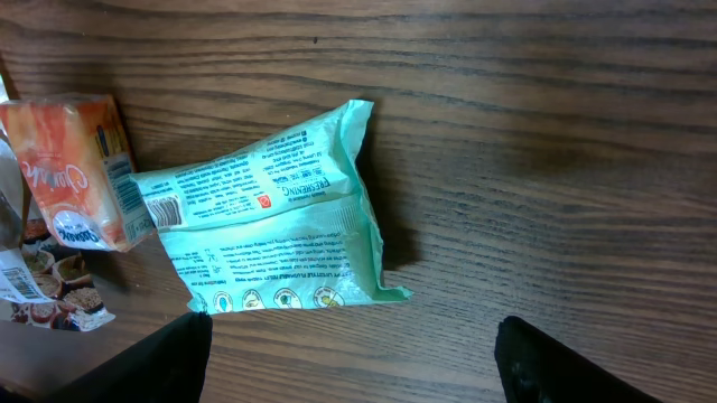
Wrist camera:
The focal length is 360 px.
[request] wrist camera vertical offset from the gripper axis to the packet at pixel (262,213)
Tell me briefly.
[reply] Should be 0.7 centimetres up.
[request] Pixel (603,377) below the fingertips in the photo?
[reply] Yes.
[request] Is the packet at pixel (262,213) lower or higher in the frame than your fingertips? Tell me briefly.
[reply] The packet at pixel (262,213) is higher in the frame.
